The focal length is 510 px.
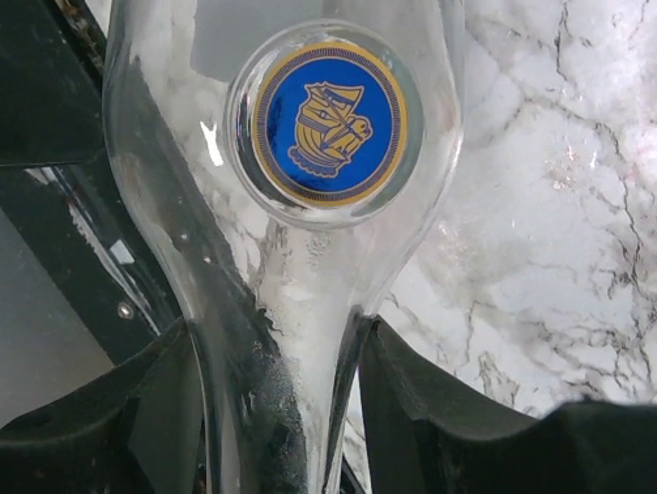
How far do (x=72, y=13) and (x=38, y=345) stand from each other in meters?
0.257

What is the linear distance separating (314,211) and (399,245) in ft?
0.086

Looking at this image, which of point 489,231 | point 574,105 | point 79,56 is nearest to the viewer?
point 574,105

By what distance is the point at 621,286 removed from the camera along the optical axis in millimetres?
236

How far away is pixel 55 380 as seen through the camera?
15.92 inches

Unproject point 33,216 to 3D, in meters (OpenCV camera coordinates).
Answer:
(-0.195, -0.020, 0.328)

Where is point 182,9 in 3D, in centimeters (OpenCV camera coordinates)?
(-2.6, -4.3, 9.1)

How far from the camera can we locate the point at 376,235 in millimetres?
105

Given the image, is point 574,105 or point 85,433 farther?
point 574,105

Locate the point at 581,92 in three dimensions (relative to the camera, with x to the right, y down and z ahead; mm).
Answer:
(100, -61, 207)

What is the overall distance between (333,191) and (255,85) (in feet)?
0.075

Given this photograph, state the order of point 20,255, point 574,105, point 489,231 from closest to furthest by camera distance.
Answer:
1. point 574,105
2. point 489,231
3. point 20,255

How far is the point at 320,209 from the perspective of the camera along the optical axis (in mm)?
94

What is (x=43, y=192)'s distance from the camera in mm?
316

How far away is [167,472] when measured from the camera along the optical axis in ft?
0.302

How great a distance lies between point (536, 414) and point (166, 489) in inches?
9.50

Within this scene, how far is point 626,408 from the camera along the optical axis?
35 mm

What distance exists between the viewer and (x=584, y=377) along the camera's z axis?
0.859 feet

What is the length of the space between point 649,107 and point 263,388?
0.187 meters

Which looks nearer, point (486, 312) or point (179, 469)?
point (179, 469)

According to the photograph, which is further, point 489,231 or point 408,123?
point 489,231

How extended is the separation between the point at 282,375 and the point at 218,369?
0.014 metres

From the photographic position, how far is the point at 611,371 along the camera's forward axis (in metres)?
0.256
